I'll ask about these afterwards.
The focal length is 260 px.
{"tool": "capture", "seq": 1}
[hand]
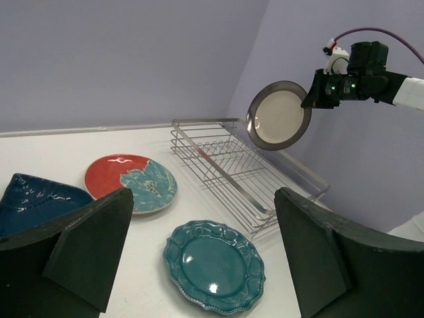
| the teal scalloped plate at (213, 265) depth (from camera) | 0.503 metres |
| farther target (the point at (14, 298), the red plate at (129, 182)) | The red plate at (129, 182) |
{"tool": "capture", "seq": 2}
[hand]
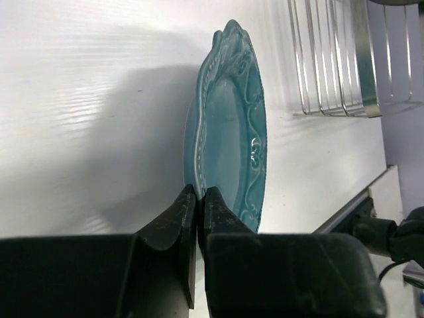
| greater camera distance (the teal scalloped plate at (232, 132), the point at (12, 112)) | The teal scalloped plate at (232, 132) |
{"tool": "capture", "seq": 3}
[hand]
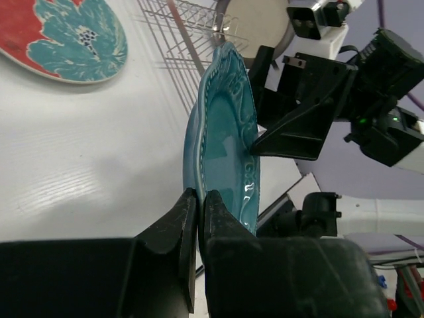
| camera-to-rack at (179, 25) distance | 0.444 metres |
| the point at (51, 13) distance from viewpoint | 0.377 metres |
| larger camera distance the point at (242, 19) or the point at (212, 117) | The point at (242, 19) |
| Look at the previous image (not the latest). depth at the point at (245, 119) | 0.239 metres |
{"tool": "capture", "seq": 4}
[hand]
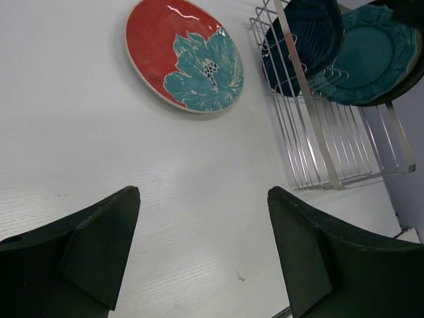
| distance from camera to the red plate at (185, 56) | 0.423 metres |
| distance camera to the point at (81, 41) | 0.348 metres |
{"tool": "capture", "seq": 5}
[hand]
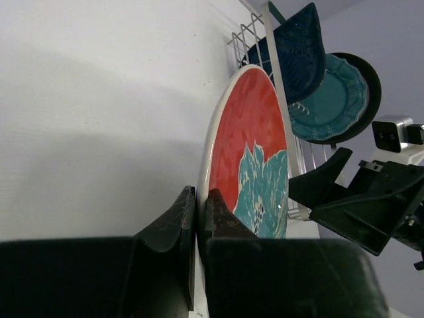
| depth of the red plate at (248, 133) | 0.201 metres |
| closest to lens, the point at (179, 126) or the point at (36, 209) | The point at (36, 209) |
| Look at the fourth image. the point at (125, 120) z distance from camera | 0.351 metres |
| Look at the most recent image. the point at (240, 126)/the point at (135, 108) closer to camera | The point at (240, 126) |
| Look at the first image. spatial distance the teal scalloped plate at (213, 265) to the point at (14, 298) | 0.471 metres |
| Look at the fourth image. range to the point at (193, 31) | 0.445 metres |
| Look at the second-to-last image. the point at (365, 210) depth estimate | 0.601 metres |
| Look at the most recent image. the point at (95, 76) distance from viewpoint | 0.277 metres |
